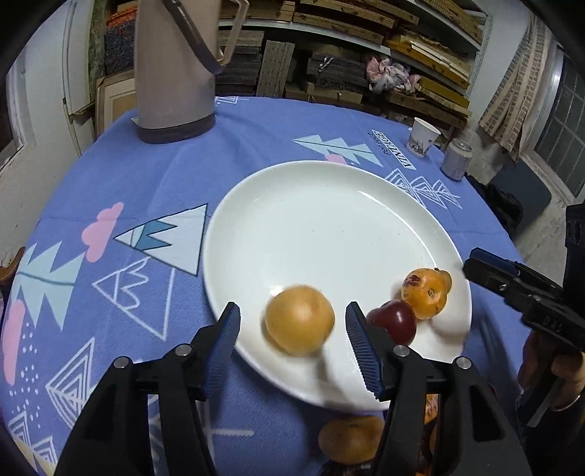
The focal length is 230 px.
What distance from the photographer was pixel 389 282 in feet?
0.670

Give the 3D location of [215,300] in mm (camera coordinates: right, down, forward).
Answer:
(-49, 32, 134)

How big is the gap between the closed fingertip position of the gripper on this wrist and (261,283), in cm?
5.5

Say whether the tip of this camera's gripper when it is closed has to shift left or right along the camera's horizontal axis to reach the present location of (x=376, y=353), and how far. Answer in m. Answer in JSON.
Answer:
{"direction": "right", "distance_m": 0.031}

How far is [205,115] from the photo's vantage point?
0.329 metres

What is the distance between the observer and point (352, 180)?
26.3 centimetres

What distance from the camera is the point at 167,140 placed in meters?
0.312

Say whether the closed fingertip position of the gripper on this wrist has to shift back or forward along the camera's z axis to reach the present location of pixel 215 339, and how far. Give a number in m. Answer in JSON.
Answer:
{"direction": "back", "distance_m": 0.048}

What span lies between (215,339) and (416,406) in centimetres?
7.7

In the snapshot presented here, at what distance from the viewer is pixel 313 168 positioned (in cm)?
25.1

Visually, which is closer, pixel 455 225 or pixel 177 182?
pixel 177 182

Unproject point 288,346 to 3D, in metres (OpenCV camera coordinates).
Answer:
(-0.003, 0.059, 0.128)

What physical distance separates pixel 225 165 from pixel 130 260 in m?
0.179

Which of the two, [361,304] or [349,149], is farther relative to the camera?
[349,149]

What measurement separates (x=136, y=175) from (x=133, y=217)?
9.1 cm

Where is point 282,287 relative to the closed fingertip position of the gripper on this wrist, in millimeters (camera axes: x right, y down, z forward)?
(-9, -3, 52)

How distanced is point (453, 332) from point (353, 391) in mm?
112

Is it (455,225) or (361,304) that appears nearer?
(361,304)

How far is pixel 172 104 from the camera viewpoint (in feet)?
0.884

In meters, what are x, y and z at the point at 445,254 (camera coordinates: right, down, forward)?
(0.174, 0.005, 0.215)

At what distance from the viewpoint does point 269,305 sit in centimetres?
13.9

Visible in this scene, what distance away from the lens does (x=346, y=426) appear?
0.102m

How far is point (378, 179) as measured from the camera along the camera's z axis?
0.855ft

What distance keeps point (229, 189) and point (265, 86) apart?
1.205 meters

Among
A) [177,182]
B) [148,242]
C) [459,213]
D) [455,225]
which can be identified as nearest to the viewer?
[148,242]

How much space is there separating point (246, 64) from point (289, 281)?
1.321 meters

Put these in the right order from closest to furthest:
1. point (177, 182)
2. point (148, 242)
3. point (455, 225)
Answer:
point (148, 242), point (177, 182), point (455, 225)
